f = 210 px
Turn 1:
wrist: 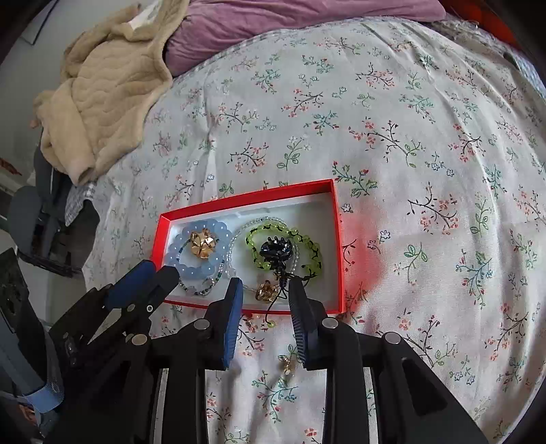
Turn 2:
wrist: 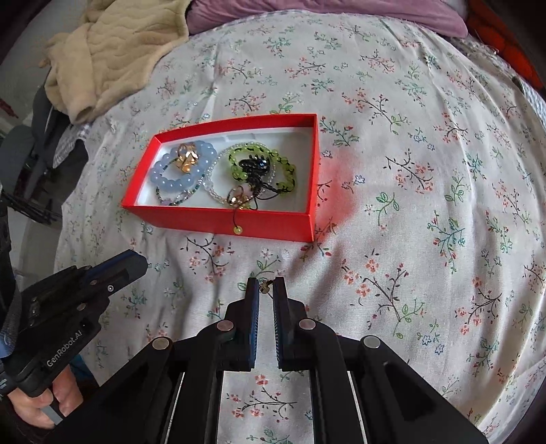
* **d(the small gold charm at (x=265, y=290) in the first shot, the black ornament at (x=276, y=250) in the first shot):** 3.3cm
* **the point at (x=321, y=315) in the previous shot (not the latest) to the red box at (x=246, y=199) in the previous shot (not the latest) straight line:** 13.0cm
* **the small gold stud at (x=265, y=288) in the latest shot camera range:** 18.2cm
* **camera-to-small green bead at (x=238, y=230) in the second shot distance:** 15.7cm
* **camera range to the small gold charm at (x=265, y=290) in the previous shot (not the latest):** 16.4cm
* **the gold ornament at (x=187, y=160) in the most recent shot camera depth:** 18.2cm
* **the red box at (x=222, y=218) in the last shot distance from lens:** 16.2cm
